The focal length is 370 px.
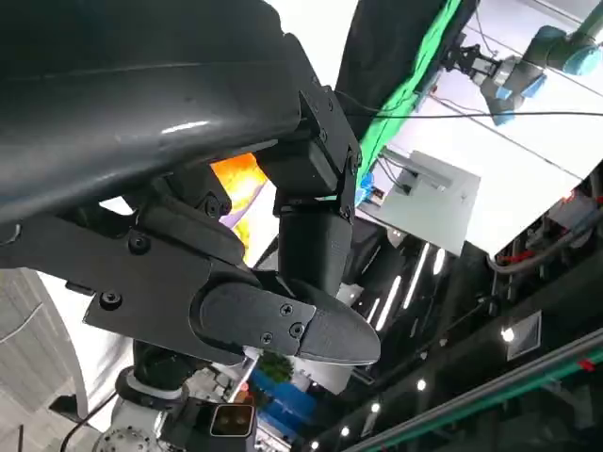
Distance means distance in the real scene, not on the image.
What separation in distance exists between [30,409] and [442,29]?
7.182ft

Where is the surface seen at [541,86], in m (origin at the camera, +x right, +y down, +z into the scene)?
(0.738, -0.447, 1.153)

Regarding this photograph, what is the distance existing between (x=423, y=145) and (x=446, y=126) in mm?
183

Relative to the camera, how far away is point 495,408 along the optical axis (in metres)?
3.53

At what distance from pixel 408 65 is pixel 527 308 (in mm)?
3795

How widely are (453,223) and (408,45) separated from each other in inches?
37.68

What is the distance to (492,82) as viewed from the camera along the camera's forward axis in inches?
48.52

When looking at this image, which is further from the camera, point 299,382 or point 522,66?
point 299,382

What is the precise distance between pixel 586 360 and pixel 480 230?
4.426 feet

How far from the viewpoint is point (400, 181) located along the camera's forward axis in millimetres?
1696

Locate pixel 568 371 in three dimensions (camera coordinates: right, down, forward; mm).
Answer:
(2069, 1143, 2894)

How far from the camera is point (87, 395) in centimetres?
40.0

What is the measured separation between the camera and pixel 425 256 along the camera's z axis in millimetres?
5222

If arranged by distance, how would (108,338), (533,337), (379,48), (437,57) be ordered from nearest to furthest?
(108,338), (379,48), (437,57), (533,337)

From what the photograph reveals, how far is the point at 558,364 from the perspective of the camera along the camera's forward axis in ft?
9.53

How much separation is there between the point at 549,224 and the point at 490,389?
2.11 metres

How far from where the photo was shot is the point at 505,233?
2.48m

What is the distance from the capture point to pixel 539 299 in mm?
3758

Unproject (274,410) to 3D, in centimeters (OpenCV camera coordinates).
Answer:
(-49.7, 287.1, 577.9)

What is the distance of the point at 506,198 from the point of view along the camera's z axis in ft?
7.63

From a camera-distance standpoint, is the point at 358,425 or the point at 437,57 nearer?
the point at 437,57

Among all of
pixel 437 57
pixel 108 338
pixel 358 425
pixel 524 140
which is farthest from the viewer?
pixel 358 425

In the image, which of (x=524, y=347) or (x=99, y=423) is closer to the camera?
(x=99, y=423)
